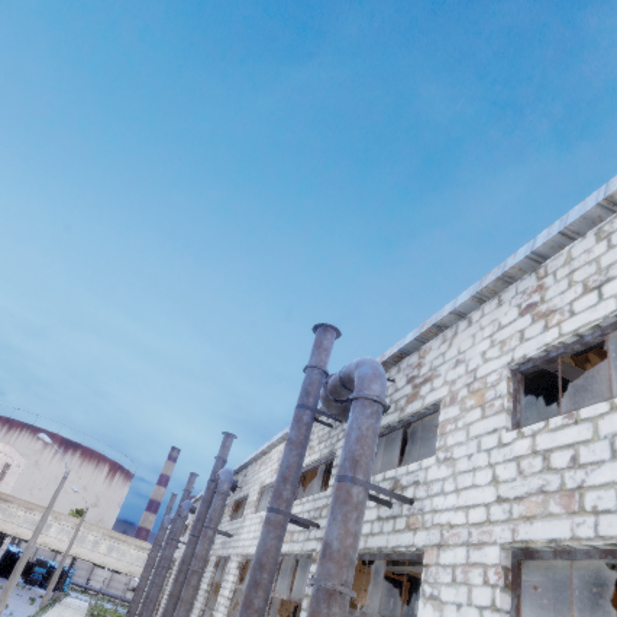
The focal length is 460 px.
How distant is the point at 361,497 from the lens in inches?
298

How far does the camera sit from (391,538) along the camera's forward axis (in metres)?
7.90

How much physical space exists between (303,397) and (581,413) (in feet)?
25.8

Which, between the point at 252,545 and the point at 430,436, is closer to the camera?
the point at 430,436

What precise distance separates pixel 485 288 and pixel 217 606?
1551 centimetres

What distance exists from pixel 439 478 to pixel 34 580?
63.2 metres

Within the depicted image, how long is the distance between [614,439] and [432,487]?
3140 mm

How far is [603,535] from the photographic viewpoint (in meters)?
4.63

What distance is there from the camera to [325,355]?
1337 centimetres

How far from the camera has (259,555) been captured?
33.7 ft

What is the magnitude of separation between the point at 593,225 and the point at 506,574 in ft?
15.2

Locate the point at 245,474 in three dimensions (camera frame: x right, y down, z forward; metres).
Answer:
(-3.06, 8.00, 21.47)

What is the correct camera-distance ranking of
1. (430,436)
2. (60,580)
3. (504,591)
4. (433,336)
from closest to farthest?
(504,591)
(433,336)
(430,436)
(60,580)

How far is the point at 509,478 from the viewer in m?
6.07

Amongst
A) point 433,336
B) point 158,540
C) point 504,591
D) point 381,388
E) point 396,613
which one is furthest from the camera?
point 158,540

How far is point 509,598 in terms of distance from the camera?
5394mm

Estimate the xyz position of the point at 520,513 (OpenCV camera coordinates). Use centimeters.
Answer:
(251, 247, 565)

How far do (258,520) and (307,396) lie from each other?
659 cm

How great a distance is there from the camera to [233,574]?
53.1 ft

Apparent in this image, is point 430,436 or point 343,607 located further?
point 430,436

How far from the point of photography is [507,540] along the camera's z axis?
563cm

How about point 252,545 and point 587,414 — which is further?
point 252,545

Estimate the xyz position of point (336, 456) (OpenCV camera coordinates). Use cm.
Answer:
(69, 386, 1180)
